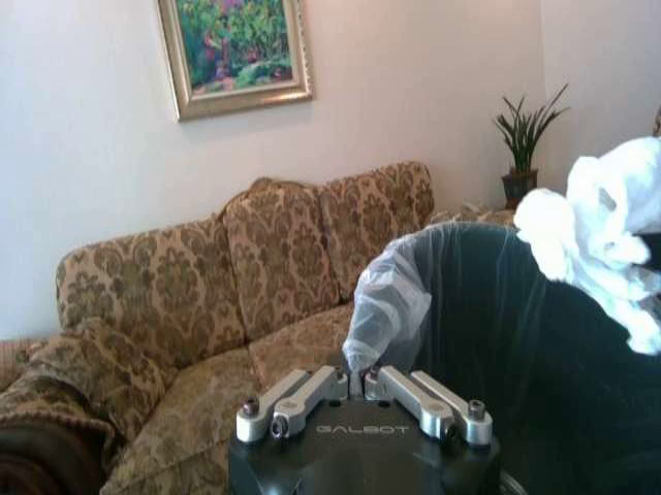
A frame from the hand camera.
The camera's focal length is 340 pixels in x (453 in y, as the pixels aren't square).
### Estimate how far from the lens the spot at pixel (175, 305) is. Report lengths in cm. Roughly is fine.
approximately 158 cm

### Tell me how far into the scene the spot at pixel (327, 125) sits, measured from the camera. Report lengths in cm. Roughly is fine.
approximately 220 cm

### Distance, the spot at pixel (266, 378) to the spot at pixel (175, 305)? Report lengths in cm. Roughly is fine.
approximately 59 cm

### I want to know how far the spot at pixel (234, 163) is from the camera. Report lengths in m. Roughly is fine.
approximately 1.99 m

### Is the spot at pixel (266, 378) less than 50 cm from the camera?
no

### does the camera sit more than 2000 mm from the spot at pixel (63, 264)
no

